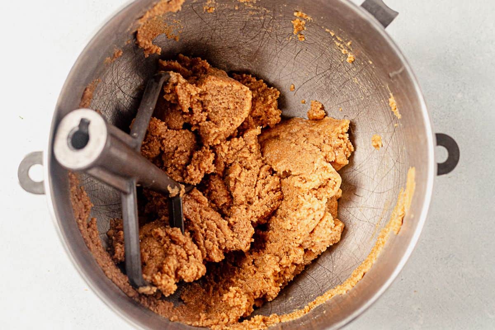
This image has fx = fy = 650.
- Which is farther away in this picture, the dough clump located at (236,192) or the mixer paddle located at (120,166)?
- The dough clump sits farther back.
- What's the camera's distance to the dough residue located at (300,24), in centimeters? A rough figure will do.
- 41 cm from the camera.
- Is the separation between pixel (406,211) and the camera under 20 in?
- Yes.
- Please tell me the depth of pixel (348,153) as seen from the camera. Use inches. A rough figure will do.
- 17 in.
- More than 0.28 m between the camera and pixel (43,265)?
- Yes.
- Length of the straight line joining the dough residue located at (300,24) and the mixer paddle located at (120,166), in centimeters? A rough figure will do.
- ~15 cm
